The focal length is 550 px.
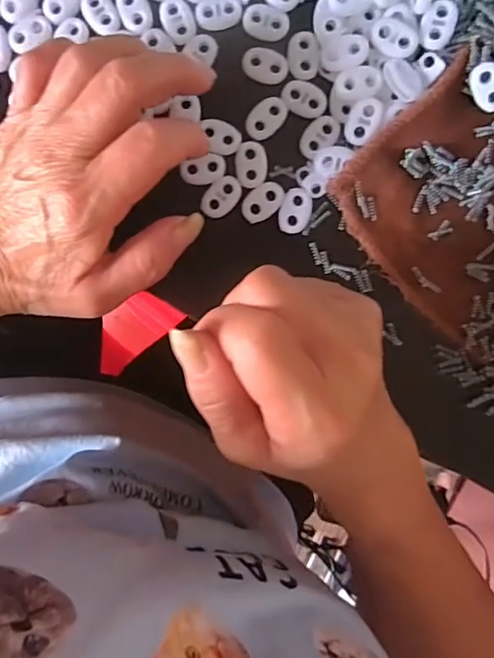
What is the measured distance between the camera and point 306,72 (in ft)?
0.88

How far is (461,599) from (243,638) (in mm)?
139

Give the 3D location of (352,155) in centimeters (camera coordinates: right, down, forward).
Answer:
(5.1, -8.5, 26.8)

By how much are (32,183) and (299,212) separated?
5.11 inches

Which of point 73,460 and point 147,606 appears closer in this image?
point 147,606

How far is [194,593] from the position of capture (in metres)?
0.24

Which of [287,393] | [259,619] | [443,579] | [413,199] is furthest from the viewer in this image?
[443,579]

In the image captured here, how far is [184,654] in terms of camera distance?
219 mm

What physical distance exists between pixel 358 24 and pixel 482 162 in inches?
3.60

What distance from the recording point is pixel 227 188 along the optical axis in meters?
0.27

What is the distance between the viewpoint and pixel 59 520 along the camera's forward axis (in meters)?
0.26

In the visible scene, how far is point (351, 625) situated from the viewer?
279 mm

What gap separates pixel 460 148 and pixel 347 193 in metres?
0.06

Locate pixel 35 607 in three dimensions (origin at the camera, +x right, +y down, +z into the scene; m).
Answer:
(-0.076, 0.098, 0.197)

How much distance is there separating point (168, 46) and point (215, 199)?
79 mm

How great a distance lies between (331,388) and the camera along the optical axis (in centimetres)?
20.0

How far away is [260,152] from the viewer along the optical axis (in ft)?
0.89

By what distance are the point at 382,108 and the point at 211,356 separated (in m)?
0.15

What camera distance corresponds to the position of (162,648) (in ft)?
0.70

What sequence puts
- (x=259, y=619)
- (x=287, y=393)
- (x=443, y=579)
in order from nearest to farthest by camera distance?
(x=287, y=393), (x=259, y=619), (x=443, y=579)

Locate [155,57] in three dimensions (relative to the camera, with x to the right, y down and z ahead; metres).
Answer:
(-0.038, -0.112, 0.215)

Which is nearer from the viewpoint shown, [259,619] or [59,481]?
[259,619]

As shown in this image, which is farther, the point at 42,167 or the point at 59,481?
the point at 59,481
